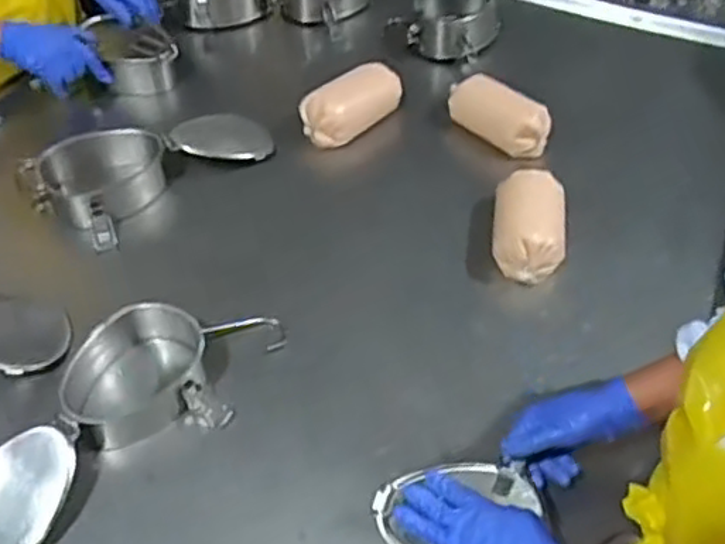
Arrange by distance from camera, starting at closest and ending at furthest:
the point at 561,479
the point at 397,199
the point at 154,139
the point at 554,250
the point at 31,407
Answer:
the point at 561,479 → the point at 31,407 → the point at 554,250 → the point at 154,139 → the point at 397,199

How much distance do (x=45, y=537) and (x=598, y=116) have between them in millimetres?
977

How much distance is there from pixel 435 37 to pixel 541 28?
0.642 feet

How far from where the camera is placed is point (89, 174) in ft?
3.718

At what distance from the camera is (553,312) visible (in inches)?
40.25

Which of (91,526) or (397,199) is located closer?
(91,526)

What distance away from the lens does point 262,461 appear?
0.888m

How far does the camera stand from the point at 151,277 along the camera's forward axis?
1.210 m

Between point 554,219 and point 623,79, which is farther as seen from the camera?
point 623,79

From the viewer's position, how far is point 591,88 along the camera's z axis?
1321mm

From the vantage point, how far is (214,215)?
1.219m

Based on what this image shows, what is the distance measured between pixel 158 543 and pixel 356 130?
2.110 feet

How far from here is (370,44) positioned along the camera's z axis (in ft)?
4.958

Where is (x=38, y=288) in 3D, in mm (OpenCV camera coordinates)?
(-444, 23, 1184)

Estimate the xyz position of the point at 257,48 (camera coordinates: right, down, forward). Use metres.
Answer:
(-0.187, -0.403, 1.518)

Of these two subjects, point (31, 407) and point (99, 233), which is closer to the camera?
point (31, 407)

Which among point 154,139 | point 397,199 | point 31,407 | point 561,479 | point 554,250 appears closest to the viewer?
point 561,479

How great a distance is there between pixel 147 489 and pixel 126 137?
489mm

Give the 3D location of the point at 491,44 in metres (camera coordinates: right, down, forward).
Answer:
(0.215, -0.379, 1.368)

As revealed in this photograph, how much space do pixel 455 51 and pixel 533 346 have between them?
1.922 ft

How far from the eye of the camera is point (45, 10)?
4.148ft

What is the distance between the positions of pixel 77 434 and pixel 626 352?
605 mm

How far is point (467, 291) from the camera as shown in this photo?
1065 millimetres
